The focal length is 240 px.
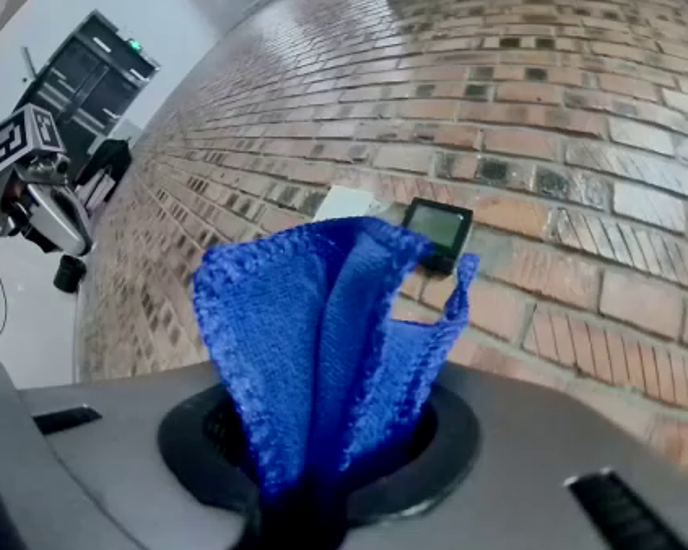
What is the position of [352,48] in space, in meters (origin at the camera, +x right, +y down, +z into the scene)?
(0.031, -0.687, 0.553)

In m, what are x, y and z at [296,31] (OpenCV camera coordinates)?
(-0.238, -1.218, 0.854)

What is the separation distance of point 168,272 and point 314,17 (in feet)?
4.53

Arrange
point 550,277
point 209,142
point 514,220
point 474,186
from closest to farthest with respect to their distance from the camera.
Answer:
point 550,277, point 514,220, point 474,186, point 209,142

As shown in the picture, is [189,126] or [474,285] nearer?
[474,285]

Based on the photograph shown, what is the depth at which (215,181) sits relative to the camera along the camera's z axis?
28.51 inches

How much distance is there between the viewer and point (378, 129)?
0.42m

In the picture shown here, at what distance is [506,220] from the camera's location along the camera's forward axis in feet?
0.92

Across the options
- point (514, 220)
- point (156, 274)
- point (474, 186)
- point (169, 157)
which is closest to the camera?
point (514, 220)

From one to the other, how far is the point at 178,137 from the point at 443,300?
1834mm

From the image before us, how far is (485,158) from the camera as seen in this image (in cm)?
30.7

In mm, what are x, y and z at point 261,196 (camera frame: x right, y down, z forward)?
(-204, -188, 556)

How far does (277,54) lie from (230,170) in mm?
737

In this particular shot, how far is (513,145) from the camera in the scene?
288 mm

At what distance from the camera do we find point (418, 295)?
1.055 feet

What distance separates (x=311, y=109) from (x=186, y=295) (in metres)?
0.62

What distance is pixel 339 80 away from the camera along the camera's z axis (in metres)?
0.53

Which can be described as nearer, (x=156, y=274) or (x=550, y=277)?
(x=550, y=277)

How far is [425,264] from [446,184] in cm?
12.6

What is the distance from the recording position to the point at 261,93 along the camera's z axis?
0.78m

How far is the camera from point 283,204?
1.653 ft

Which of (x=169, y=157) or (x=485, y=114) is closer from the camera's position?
(x=485, y=114)

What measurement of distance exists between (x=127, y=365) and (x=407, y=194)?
3.661 ft
